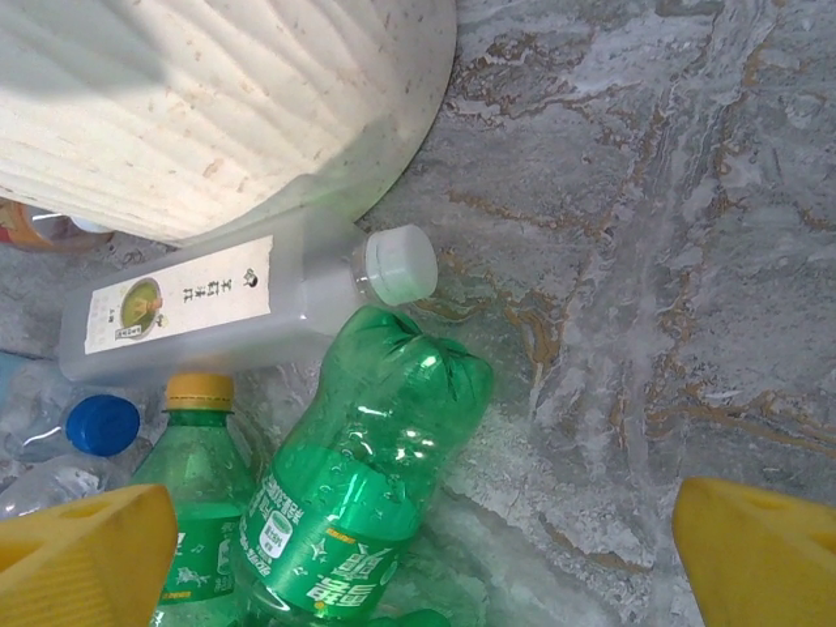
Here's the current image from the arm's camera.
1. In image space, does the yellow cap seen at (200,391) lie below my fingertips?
no
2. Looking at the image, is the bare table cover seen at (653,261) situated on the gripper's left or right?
right
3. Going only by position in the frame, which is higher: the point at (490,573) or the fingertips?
the fingertips
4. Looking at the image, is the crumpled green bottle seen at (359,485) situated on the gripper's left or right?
left
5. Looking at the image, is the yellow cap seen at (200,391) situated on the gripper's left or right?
left
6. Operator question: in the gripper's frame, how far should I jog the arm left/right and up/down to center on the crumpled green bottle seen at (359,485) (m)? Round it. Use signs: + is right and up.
(-0.02, -0.05)
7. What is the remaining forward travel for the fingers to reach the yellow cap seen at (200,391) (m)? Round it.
0.13
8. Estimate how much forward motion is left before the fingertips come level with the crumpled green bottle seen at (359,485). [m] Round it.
0.06
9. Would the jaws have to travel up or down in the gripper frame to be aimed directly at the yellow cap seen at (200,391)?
down
